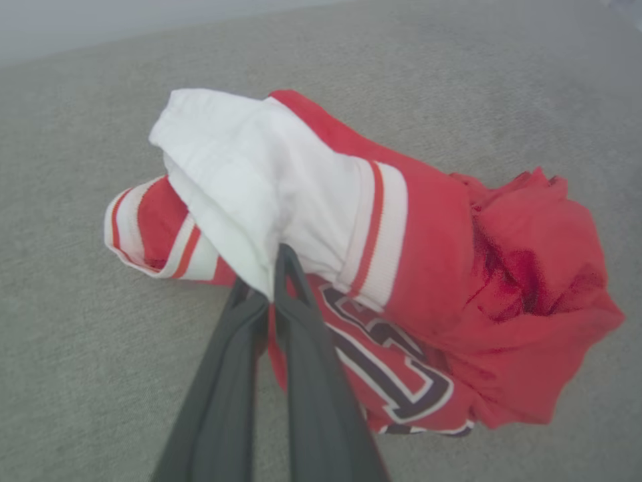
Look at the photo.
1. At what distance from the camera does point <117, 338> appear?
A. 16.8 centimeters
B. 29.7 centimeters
A. 16.8 centimeters
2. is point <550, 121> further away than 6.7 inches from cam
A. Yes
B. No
A. Yes
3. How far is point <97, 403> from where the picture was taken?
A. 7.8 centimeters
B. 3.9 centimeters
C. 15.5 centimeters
C. 15.5 centimeters
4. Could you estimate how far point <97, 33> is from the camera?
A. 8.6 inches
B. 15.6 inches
B. 15.6 inches
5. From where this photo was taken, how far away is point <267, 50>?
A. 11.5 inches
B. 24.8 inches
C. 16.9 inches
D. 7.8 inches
A. 11.5 inches
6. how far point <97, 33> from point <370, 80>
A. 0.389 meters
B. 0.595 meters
A. 0.389 meters
